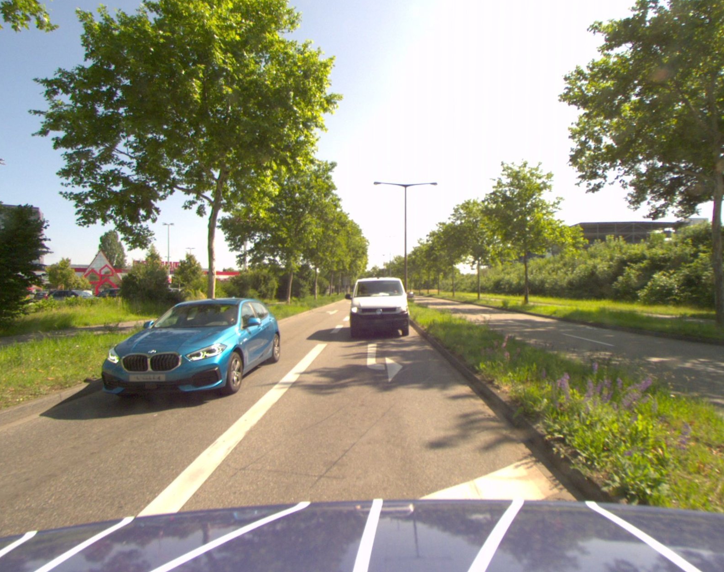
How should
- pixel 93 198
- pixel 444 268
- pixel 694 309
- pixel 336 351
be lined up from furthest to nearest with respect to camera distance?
pixel 444 268, pixel 694 309, pixel 93 198, pixel 336 351

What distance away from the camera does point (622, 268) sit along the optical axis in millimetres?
39903

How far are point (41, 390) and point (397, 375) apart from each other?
5955mm

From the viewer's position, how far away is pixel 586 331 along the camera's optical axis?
1793 cm

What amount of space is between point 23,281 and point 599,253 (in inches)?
2144

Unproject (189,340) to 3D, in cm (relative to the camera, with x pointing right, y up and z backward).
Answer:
(-266, -84, -655)

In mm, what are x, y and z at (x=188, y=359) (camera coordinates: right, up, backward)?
(-2364, -1011, -5798)

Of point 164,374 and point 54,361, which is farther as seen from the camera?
point 54,361

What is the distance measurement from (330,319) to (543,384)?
17206mm

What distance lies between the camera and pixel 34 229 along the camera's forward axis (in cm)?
1530

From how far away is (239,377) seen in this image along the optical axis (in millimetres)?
6654

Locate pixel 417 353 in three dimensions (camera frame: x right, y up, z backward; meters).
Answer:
(1.48, -1.77, -10.76)

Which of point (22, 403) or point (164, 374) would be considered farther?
point (22, 403)

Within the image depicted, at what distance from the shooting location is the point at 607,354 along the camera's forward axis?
1097 centimetres

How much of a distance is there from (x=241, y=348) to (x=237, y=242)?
73.4 ft

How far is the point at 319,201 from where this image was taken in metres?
29.0

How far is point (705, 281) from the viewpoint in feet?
94.8

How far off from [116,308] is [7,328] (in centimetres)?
815

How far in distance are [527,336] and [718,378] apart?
7.17 meters

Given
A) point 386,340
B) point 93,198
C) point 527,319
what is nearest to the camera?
point 386,340

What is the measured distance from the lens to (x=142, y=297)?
27.1m

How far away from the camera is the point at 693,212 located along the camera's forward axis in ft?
65.7

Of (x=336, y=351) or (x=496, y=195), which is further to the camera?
(x=496, y=195)
